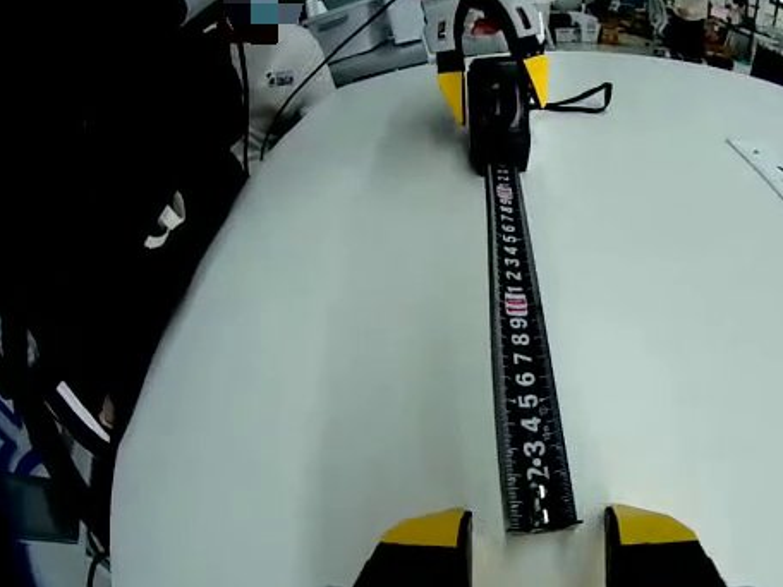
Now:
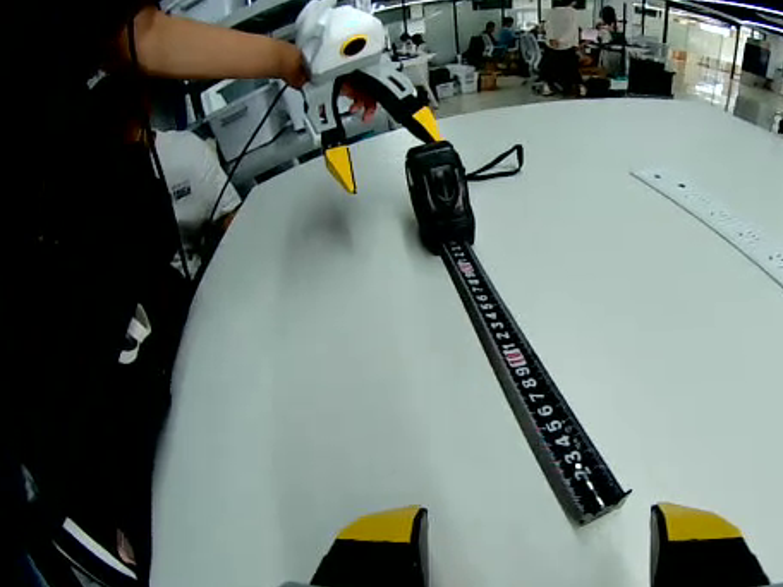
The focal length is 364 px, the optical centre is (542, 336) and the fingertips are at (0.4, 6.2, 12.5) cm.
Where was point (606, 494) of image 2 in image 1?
[555, 510]
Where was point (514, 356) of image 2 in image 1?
[516, 302]
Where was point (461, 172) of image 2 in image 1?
[525, 92]
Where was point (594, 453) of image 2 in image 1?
[561, 453]
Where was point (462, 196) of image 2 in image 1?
[520, 116]
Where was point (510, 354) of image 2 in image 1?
[513, 299]
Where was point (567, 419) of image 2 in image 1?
[547, 398]
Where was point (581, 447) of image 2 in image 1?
[549, 438]
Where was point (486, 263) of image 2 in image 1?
[534, 196]
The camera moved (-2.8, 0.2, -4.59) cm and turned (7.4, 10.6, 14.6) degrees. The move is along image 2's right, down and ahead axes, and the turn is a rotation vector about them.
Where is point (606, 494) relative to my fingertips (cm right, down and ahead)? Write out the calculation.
Match in image 1: (555, 510)
Lens distortion: small
Corrected for the turn = (555, 510) rotated by (-7.4, -10.6, -14.6) degrees = (540, 570)
Disparity in y = 570 - 494 = 76 px
Pixels from centre = 570 - 336 = 234 px
Depth = (focal length × move down - pixels from centre × move ahead) / disparity = (364 × 0.2 - 234 × (-4.59)) / 76 = (72.8 - (-1074.06)) / 76 = 1146.86 / 76 = 15.1 cm
Right of the camera ≈ 2.9 cm
Down from the camera ≈ 7.1 cm
From the fingertips = (right, down, depth) - fingertips = (2.9, 7.1, 15.1) - (0.4, 6.2, 12.5) = (2.5, 0.9, 2.6) cm
Between the fingers? no
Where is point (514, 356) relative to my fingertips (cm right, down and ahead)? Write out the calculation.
Match in image 1: (516, 302)
Lens distortion: small
Corrected for the turn = (516, 302) rotated by (-7.4, -10.6, -14.6) degrees = (445, 365)
Disparity in x = 445 - 514 = -69 px
Pixels from centre = 445 - 542 = -97 px
Depth = (focal length × move right - pixels from centre × move ahead) / disparity = (364 × (-2.8) - (-97) × (-4.59)) / (-69) = (-1019.2 - 445.23) / (-69) = -1464.43 / (-69) = 21.2 cm
Right of the camera = (x - centre x) × depth / focal length = (514 - 542) × 21.2 / 364 = -1.6 cm
Down from the camera = (y - centre y) × depth / focal length = (356 - 336) × 21.2 / 364 = 1.2 cm
From the fingertips = (right, down, depth) - fingertips = (-1.6, 1.2, 21.2) - (0.4, 6.2, 12.5) = (-2.0, -5.0, 8.7) cm
Between the fingers? no
